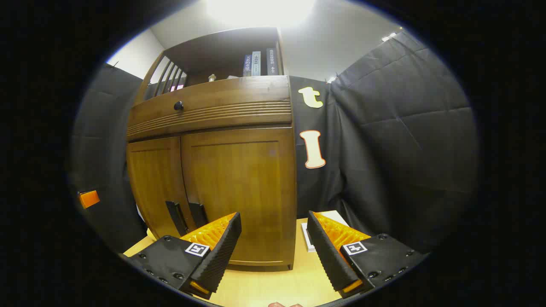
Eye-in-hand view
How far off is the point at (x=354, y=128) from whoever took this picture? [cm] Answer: Approx. 86.5 cm.
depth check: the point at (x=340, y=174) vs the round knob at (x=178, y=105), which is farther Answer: The point at (x=340, y=174).
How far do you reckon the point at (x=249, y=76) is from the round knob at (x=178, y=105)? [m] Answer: Approx. 0.267 m.
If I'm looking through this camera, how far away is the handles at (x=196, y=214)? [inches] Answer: Approx. 10.7 in.
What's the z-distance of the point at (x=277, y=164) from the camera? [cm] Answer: Approx. 28.8 cm.
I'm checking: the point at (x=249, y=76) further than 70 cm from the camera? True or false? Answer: False.
